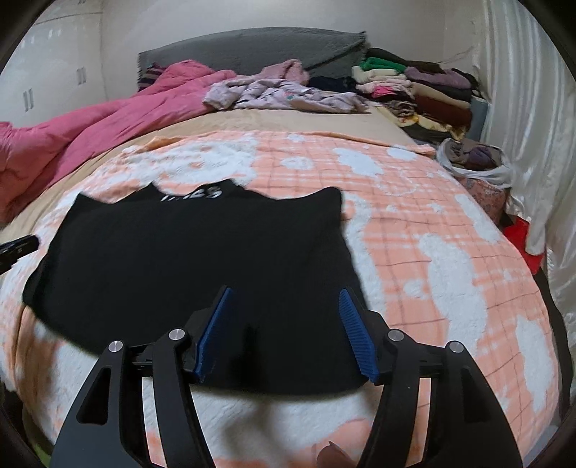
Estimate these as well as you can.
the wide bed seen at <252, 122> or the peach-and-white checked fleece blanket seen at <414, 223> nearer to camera the peach-and-white checked fleece blanket
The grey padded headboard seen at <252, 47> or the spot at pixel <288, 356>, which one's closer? the spot at pixel <288, 356>
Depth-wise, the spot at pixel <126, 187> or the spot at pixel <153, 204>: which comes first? the spot at pixel <153, 204>
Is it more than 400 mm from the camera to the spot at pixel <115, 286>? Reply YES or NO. NO
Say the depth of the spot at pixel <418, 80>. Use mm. 1064 mm
